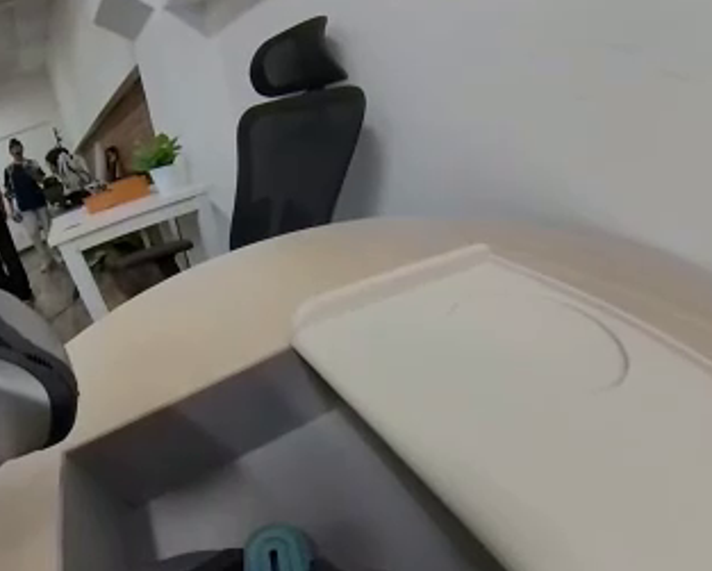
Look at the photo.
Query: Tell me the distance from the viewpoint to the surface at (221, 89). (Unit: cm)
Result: That's 134.4 centimeters.
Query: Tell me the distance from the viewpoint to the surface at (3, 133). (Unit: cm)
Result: That's 403.7 centimeters.
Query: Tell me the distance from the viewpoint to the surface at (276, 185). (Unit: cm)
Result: That's 104.4 centimeters.
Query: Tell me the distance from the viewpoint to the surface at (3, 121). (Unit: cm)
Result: That's 398.7 centimeters.
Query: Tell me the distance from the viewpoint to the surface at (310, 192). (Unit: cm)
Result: That's 95.1 centimeters.
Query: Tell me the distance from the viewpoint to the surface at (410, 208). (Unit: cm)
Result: That's 91.7 centimeters.
